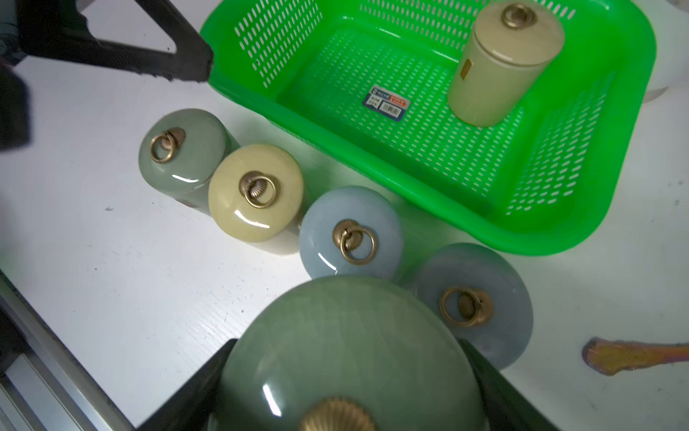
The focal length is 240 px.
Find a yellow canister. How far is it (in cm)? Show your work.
Location: (515, 43)
Endpoints: (470, 36), (530, 86)
Size in the image = sqrt((530 - 470)^2 + (86 - 36)^2) = 78 px
Physical size: about 7.7 cm
Distance from the camera = focal length * physical size / size in the image = 240 * 7.7 / 78 = 23.7 cm
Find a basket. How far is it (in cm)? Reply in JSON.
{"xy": [520, 181], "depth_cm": 25.8}
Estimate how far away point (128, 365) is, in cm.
24.4
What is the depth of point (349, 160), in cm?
19.2
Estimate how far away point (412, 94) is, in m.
0.32
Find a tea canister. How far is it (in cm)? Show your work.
Location: (187, 142)
Endpoints: (168, 195), (204, 110)
Size in the image = sqrt((204 - 168)^2 + (195 - 110)^2) = 92 px
Physical size: about 7.8 cm
Distance from the camera = focal length * physical size / size in the image = 240 * 7.8 / 92 = 20.3 cm
